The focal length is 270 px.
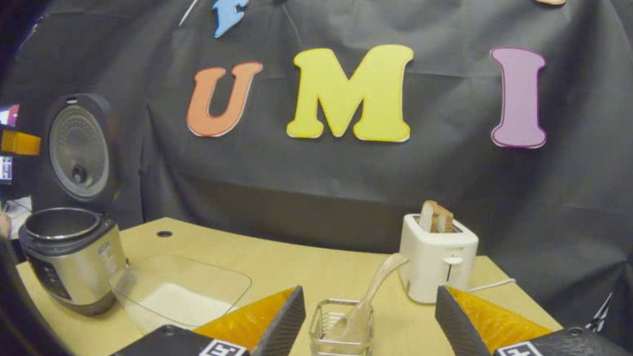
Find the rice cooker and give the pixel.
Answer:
(69, 259)

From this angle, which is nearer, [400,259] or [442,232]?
[400,259]

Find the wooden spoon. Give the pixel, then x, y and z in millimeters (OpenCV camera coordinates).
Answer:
[364,304], at (53, 176, 293)

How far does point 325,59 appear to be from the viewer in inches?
28.05

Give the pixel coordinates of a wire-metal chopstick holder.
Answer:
(341, 349)

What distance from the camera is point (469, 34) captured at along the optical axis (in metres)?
0.54

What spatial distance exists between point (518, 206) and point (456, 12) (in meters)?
0.65

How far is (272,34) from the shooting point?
2.622 feet

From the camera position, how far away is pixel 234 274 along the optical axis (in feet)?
1.80

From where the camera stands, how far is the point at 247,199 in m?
0.82

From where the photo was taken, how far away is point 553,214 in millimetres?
490

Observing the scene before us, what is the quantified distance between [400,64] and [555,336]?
71.6 cm

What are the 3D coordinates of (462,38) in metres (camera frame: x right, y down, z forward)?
(0.366, -0.441, 0.553)

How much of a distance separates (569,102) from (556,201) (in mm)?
312

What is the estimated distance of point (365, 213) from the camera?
68.8cm

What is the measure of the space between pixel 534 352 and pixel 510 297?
531 millimetres

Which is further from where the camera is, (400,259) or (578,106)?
(578,106)

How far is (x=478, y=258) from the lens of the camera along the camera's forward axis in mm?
617

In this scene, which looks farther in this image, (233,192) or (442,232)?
(233,192)

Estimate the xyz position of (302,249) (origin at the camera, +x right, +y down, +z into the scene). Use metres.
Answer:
(-0.045, 0.229, 0.739)
